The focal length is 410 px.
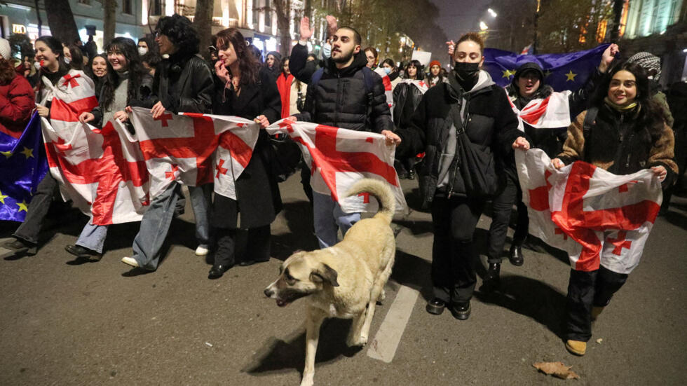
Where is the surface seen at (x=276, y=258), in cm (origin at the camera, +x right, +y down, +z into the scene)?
(-77, 75, 470)

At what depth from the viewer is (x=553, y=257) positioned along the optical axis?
16.9ft

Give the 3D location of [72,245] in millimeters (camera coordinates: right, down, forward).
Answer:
(-2926, 568, 4387)

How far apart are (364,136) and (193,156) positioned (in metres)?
1.87

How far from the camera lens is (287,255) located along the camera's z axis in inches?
189

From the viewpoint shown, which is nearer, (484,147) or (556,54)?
(484,147)

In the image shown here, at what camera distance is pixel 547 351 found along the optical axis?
3252mm

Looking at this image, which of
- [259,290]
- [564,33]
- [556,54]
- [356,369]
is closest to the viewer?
[356,369]

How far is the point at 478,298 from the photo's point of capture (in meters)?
4.05

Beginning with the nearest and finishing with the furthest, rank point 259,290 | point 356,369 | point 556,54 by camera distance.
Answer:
point 356,369
point 259,290
point 556,54

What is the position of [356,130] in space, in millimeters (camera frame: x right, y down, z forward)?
(125, -602, 3916)

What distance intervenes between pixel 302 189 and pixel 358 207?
13.5 feet

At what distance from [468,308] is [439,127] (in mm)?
1650

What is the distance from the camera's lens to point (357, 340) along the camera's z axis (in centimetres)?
306

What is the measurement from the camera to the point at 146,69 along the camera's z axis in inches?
193

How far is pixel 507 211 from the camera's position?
445cm

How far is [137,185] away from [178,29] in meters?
1.74

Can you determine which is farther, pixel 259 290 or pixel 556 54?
pixel 556 54

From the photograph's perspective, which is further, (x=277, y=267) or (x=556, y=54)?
(x=556, y=54)

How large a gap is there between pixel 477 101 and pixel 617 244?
5.08 ft

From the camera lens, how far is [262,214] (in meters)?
4.26

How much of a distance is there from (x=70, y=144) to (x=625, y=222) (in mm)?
5420

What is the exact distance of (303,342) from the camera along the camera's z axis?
323cm
